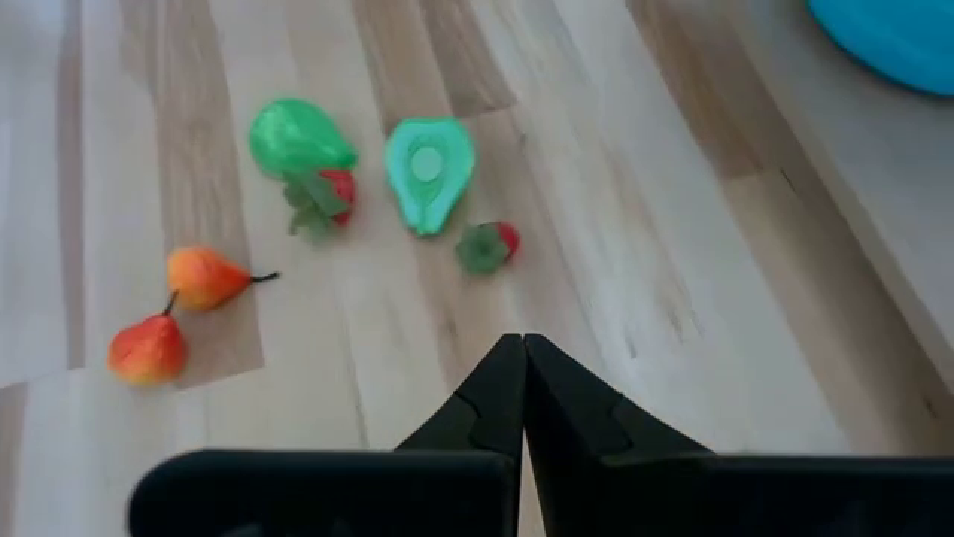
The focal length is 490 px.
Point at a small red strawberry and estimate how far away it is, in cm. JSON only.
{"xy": [488, 245], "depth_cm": 24.9}
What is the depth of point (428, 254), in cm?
26.5
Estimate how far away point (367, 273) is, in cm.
26.2
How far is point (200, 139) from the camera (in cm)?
29.3
